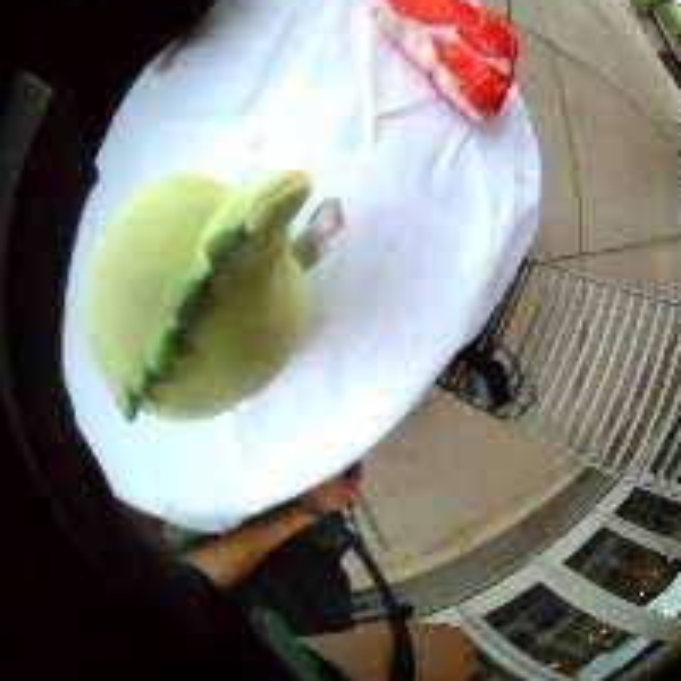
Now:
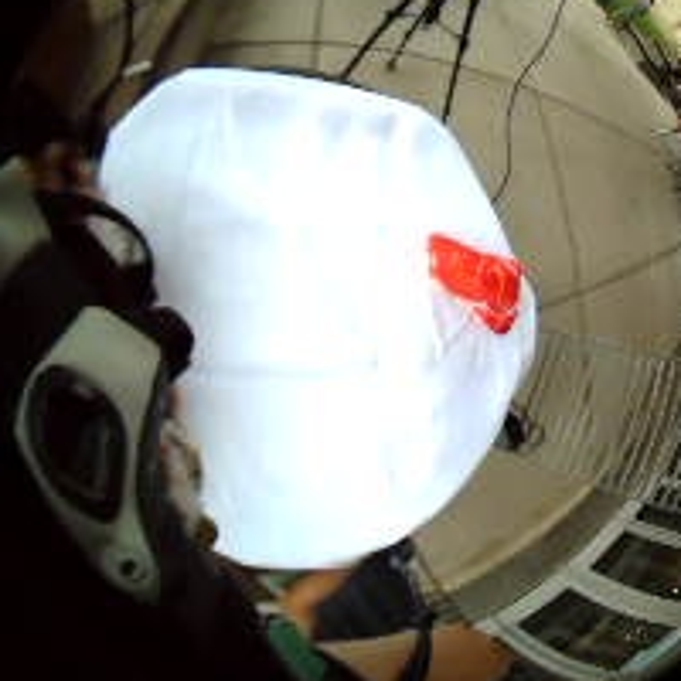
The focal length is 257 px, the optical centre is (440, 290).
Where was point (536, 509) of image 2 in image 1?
[512, 493]
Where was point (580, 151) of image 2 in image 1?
[593, 111]
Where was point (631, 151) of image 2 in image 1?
[645, 129]
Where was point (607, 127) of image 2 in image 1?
[623, 99]
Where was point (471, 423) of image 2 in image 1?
[425, 271]
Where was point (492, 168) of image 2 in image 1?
hidden
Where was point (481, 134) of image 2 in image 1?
hidden
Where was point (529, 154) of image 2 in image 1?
[539, 99]
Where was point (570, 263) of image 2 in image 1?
[574, 221]
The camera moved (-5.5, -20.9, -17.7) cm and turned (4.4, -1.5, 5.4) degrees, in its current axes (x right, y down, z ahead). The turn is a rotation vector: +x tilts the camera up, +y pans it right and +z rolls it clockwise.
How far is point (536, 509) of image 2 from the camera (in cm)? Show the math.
Same point in image 1: (512, 493)
Lens distortion: too large to triangulate
Depth ≈ 156.3 cm
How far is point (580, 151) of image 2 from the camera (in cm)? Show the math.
Same point in image 1: (593, 111)
Lens distortion: too large to triangulate
Depth ≈ 171.3 cm
